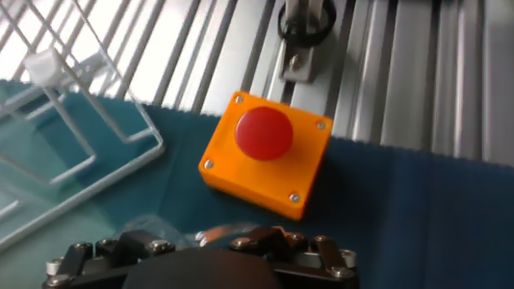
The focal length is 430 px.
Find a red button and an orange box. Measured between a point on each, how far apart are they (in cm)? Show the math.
Red button: at (265, 131), depth ≈ 29.4 cm
Orange box: at (269, 182), depth ≈ 29.9 cm
Difference across the image ≈ 3.6 cm
Depth difference = 29.9 − 29.4 = 0.5 cm
Total distance = √(difference across the image² + depth difference²) = √(3.6² + 0.5²) = 3.6 cm
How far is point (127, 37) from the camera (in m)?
0.47
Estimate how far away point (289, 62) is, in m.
0.41
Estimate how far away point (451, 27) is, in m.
0.41
